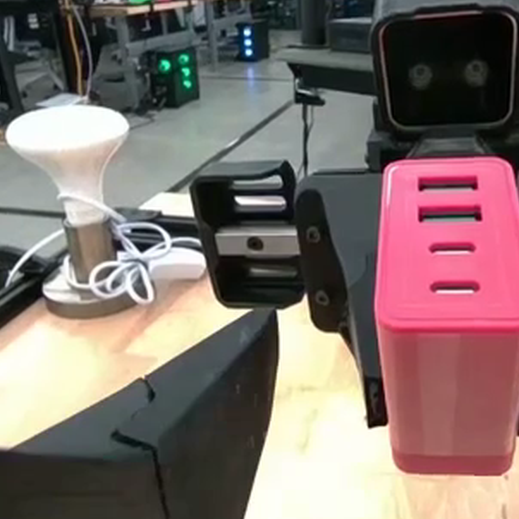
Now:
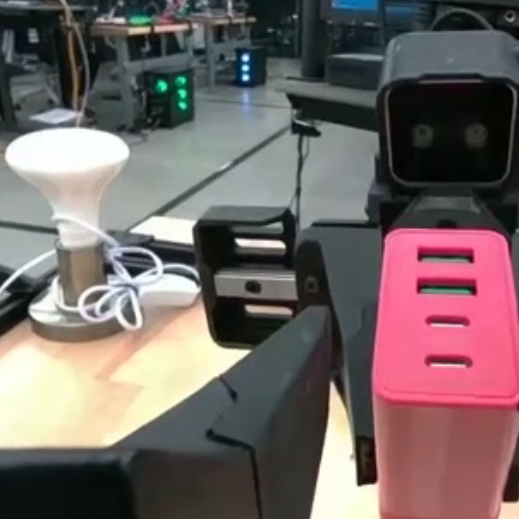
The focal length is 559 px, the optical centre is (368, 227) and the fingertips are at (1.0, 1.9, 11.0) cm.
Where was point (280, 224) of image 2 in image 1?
[279, 177]
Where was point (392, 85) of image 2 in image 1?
[386, 21]
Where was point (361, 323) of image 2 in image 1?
[365, 268]
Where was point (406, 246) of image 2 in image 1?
[406, 177]
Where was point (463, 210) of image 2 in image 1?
[466, 151]
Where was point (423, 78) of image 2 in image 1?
[418, 12]
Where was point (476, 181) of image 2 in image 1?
[479, 122]
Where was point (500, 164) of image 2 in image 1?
[503, 102]
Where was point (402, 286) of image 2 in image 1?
[404, 215]
